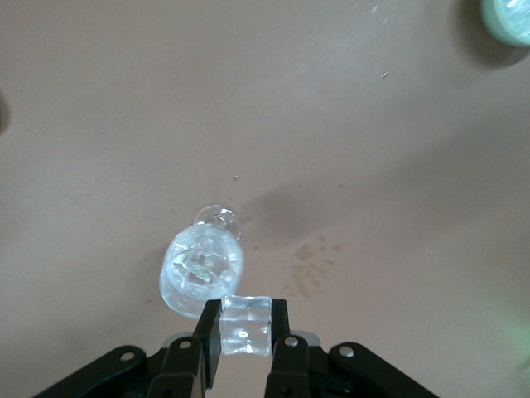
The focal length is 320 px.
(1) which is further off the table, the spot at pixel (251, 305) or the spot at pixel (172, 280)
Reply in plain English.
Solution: Of the spot at pixel (251, 305) and the spot at pixel (172, 280), the spot at pixel (251, 305) is higher.
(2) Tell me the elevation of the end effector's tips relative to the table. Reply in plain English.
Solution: The fingertips are 30.2cm off the table.
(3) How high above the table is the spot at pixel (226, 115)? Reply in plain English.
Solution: The spot at pixel (226, 115) is 0.0cm above the table.
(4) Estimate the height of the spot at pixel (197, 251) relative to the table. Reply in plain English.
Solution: Measured up from the table, the spot at pixel (197, 251) is at 13.1cm.
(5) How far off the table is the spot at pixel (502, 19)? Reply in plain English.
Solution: Measured up from the table, the spot at pixel (502, 19) is at 4.7cm.
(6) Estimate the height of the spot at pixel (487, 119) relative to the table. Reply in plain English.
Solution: Relative to the table, the height of the spot at pixel (487, 119) is 0.0cm.
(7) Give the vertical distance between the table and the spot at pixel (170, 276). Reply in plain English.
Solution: Relative to the table, the height of the spot at pixel (170, 276) is 13.7cm.
